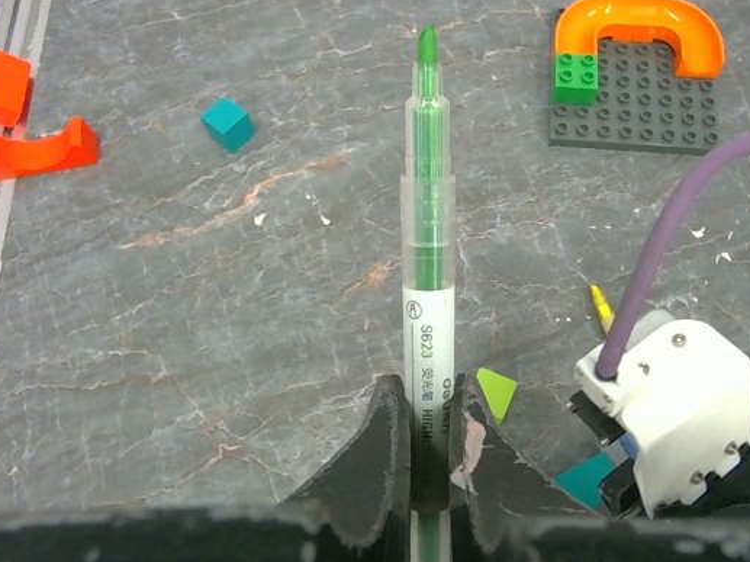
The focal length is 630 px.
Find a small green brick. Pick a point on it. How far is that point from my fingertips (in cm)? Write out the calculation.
Where the fingertips would meet: pixel (434, 391), depth ≈ 14.9 cm
Small green brick: pixel (575, 89), depth ≈ 45.8 cm
Ahead = object depth - fingertip depth = 45.8 - 14.9 = 30.9 cm
Right of the fingertips ≈ 9.9 cm
Down from the fingertips ≈ -18.2 cm
Total distance = sqrt(ahead^2 + right^2 + down^2) = sqrt(30.9^2 + 9.9^2 + (-18.2)^2) = 37.2 cm
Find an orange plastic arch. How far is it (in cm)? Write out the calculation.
Pixel: (623, 16)
Edges: (562, 16), (722, 45)
Size in pixels = sqrt((722 - 562)^2 + (45 - 16)^2) = 163 px
Actual size ≈ 12.3 cm
Distance from the camera = focal length * actual size / size in pixels = 630 * 12.3 / 163 = 47.5 cm
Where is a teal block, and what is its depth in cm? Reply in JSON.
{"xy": [229, 122], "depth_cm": 45.1}
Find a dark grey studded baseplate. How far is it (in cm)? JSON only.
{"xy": [652, 113], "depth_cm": 46.8}
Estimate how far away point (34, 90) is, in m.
0.490
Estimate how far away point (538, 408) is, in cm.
40.4
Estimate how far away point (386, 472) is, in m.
0.091
